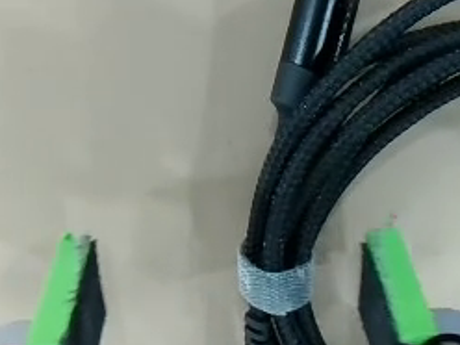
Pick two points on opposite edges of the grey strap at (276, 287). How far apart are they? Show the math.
Actual size: about 1.6 cm
Endpoints: (240, 284), (312, 290)
Size in the image = sqrt((312 - 240)^2 + (290 - 284)^2) = 72 px
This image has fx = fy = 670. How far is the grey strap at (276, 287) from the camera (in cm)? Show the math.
Depth = focal length * actual size / size in the image = 670 * 1.6 / 72 = 14.9 cm
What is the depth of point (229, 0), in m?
0.151
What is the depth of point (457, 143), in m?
0.159
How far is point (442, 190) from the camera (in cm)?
16.2
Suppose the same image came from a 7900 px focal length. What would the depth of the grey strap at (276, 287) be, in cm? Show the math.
Depth = focal length * actual size / size in the image = 7900 * 1.6 / 72 = 175.6 cm
